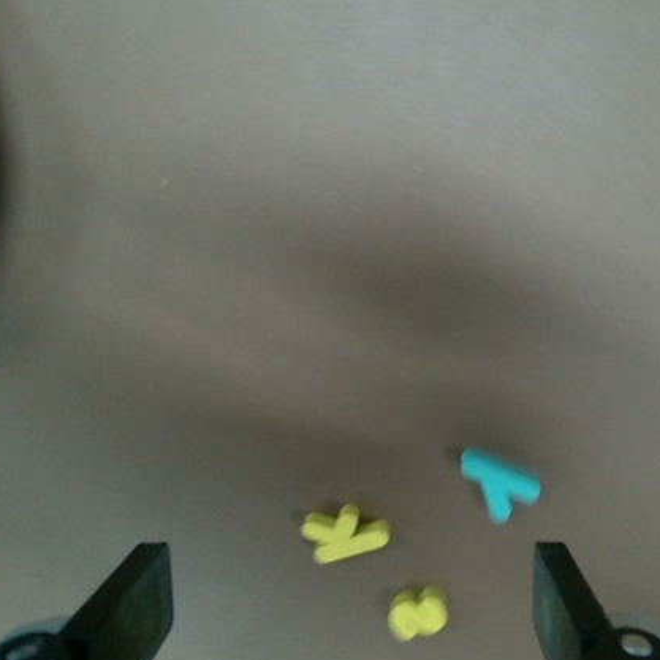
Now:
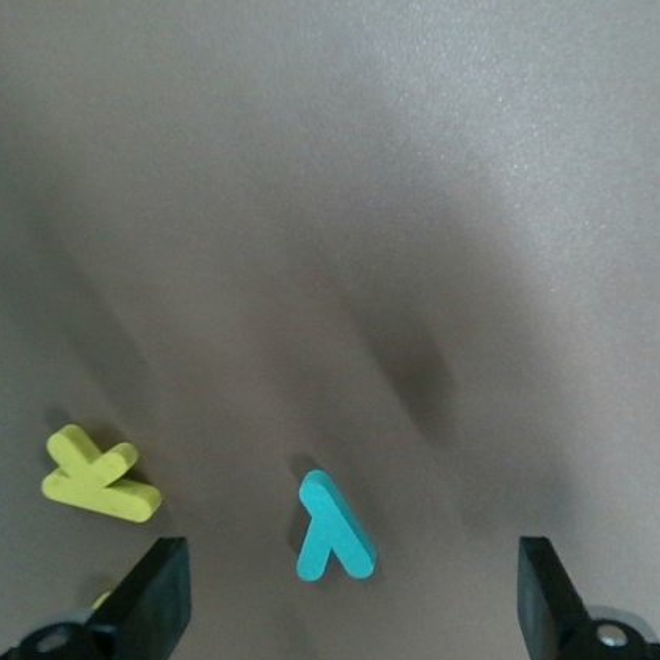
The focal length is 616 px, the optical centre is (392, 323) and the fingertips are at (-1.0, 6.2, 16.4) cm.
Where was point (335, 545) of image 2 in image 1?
[508, 488]
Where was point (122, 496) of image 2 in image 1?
[364, 536]
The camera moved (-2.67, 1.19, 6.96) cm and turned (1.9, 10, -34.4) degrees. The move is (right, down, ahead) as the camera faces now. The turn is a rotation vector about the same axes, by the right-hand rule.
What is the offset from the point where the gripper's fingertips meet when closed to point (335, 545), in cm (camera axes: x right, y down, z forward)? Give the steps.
Match in image 1: (508, 488)
Lens distortion: small
Without the rotation = (508, 488) rotated by (-1.9, -10, 34.4) degrees = (286, 514)
Disparity in x = 286 − 335 = -49 px
Pixels from centre = 286 − 392 = -106 px
Depth = (focal length × move right − pixels from centre × move ahead) ÷ disparity = (616 × (-2.67) − (-106) × 6.96) ÷ (-49) = (-1644.72 − (-737.76)) ÷ (-49) = -906.96 ÷ (-49) = 18.5 cm
Right of the camera = (x − centre x) × depth ÷ focal length = (335 − 392) × 18.5 ÷ 616 = -1.7 cm
Down from the camera = (y − centre y) × depth ÷ focal length = (545 − 323) × 18.5 ÷ 616 = 6.7 cm
From the fingertips = (right, down, depth) − fingertips = (-1.7, 6.7, 18.5) − (-1.0, 6.2, 16.4) = (-0.7, 0.5, 2.1) cm
Between the fingers? no
